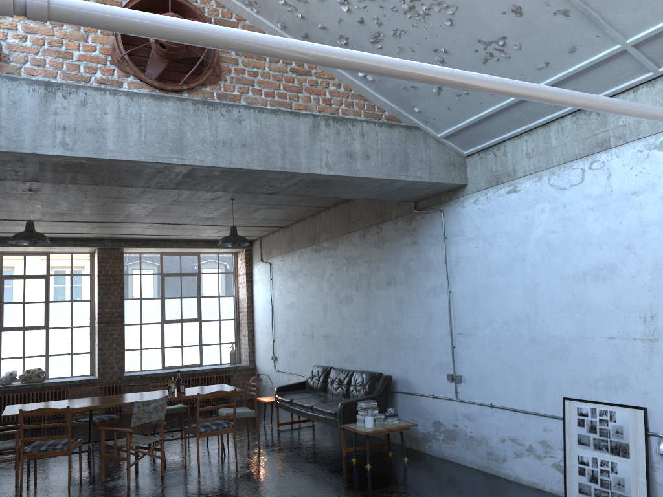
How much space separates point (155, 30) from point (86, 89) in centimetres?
333

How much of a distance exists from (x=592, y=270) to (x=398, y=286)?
3.35 metres

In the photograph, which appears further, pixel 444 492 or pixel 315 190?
pixel 315 190

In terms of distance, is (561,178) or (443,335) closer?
(561,178)

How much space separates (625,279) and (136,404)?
556cm

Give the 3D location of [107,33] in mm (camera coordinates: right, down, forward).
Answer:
(-2127, -2047, 5460)

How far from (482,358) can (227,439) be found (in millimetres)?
4009

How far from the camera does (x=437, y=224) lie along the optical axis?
24.9ft

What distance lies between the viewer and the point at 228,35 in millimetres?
2418

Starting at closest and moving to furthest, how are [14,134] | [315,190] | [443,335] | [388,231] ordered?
1. [14,134]
2. [315,190]
3. [443,335]
4. [388,231]

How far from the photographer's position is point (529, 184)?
20.2 feet

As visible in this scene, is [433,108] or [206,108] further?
[433,108]

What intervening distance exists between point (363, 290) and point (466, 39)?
16.1ft

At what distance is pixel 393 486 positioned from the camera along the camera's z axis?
632 centimetres

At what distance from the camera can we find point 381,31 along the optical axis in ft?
18.3

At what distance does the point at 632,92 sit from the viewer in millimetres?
5081

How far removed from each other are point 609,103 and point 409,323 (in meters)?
5.11

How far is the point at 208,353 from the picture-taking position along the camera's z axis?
47.5 feet

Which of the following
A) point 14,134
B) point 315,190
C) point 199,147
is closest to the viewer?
point 14,134

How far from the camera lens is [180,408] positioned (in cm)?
943

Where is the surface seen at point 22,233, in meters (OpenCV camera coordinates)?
(-4.23, -0.20, 7.85)

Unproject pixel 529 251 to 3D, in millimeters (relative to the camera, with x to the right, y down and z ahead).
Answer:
(2120, 31, 6153)

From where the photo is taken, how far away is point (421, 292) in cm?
792
